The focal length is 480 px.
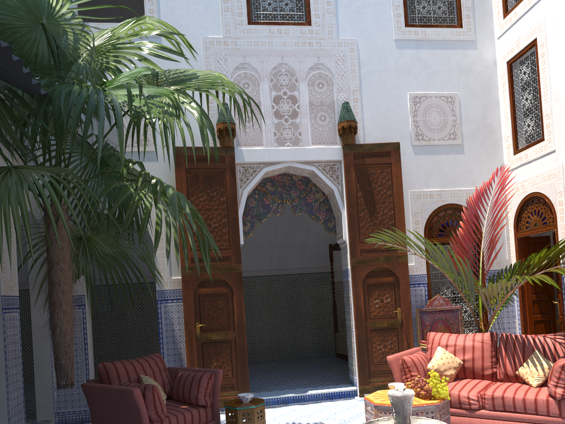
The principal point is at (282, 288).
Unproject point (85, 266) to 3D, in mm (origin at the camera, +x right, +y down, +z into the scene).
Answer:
(-1823, -203, 4466)

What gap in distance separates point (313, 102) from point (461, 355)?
2.84m

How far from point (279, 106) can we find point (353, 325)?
90.5 inches

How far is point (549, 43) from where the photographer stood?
4364mm

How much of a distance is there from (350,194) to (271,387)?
7.22 feet

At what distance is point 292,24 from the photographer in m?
4.85

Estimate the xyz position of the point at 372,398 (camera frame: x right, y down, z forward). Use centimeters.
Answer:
(61, 75, 330)

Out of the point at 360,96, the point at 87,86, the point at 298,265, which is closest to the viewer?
the point at 87,86

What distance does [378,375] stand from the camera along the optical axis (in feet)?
15.7

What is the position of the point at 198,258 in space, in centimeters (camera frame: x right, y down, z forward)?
(-79, -28, 455)

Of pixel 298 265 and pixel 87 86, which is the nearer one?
pixel 87 86

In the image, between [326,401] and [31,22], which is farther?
[326,401]

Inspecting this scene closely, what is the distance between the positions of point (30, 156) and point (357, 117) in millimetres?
3050

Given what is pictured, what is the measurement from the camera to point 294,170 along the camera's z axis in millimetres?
4947

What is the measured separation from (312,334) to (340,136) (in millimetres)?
3542

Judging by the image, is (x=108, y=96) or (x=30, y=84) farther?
(x=108, y=96)

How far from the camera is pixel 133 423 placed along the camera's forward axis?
121 inches

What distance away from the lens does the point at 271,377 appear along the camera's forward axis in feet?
19.3

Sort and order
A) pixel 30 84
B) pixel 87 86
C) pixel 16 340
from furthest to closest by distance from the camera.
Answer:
1. pixel 16 340
2. pixel 87 86
3. pixel 30 84

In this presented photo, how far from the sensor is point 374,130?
16.2 ft

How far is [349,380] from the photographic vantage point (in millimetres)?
5338

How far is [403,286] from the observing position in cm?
481

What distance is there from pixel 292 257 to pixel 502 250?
10.8 ft
